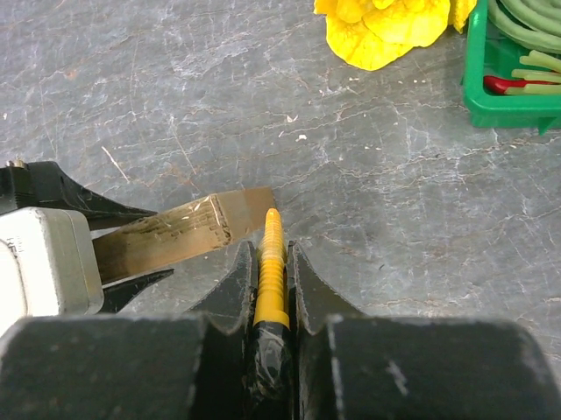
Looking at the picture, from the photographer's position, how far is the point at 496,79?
0.284m

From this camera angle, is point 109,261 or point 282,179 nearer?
point 109,261

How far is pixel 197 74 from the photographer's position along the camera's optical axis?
39.9 cm

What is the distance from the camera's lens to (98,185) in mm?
412

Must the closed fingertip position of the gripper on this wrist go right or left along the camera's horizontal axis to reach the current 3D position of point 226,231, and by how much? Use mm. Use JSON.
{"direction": "left", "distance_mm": 31}

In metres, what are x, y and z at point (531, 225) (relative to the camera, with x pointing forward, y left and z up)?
(0.268, -0.200, -0.012)

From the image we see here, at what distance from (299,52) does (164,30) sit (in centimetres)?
18.9

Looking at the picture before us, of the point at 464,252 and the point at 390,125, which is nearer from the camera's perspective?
the point at 464,252

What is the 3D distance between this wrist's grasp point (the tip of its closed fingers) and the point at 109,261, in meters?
0.139

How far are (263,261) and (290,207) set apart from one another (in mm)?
211

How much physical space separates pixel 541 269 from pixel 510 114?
122mm

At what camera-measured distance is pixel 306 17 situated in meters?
0.369

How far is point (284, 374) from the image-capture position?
7.7 cm

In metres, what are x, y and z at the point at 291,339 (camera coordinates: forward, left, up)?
(0.085, -0.003, -0.032)

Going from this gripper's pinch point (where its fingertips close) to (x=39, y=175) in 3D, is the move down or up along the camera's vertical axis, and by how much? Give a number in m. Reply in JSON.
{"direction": "up", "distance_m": 0.037}

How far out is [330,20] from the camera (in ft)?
1.081

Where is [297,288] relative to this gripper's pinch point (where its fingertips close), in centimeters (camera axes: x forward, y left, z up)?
(-5.4, -0.7, -0.3)

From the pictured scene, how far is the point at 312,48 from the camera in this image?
359mm

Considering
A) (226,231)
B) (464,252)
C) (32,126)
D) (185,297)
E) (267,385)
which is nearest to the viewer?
(267,385)

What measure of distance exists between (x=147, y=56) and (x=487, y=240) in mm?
429

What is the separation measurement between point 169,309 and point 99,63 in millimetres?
341

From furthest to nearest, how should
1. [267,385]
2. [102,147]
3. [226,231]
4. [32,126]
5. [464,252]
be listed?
[32,126]
[102,147]
[464,252]
[226,231]
[267,385]

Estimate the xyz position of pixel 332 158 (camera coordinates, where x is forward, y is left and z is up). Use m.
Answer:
(0.329, -0.051, 0.050)

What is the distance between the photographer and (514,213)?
0.273 meters

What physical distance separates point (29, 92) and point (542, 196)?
62.9 cm

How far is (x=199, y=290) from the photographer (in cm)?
34.4

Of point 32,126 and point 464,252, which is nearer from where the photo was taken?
point 464,252
